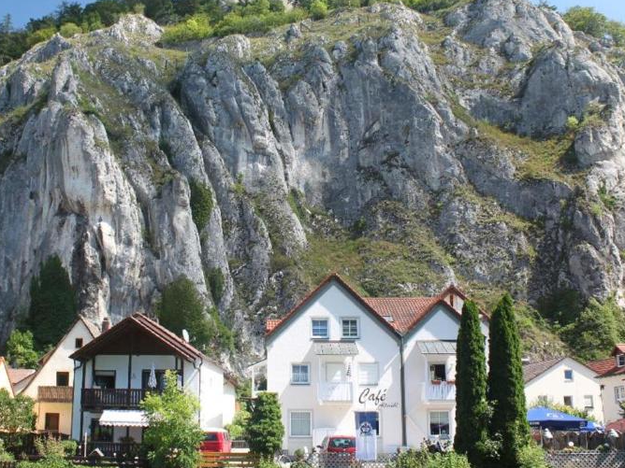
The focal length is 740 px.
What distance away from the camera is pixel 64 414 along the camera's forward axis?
43.9m

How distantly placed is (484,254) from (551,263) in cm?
661

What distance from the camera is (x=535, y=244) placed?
78.2 m

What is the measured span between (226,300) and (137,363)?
32.5 metres

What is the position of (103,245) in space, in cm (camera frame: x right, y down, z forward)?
(-1915, 103, 6727)

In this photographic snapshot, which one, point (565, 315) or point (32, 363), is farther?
point (565, 315)

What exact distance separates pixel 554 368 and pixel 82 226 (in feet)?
138

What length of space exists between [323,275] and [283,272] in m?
4.13

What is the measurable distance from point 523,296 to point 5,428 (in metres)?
52.4

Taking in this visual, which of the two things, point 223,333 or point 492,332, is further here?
point 223,333

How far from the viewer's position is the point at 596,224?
76220 mm

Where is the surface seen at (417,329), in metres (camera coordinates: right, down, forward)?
(5.64, 5.13, 40.50)

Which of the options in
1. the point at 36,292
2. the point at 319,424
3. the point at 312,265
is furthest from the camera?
the point at 312,265

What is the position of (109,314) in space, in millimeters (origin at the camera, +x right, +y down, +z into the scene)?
(-18112, 7191, 65805)

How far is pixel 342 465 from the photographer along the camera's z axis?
31.8 m

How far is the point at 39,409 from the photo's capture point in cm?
4383

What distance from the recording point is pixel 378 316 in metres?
40.5

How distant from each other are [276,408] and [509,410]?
9.75 meters

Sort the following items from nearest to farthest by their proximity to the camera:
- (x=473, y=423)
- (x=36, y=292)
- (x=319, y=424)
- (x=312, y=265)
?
(x=473, y=423)
(x=319, y=424)
(x=36, y=292)
(x=312, y=265)

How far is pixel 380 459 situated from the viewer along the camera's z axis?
33155 mm

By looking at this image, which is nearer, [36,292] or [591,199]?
[36,292]

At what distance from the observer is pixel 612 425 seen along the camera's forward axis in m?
37.6

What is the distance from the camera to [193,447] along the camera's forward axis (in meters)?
30.4
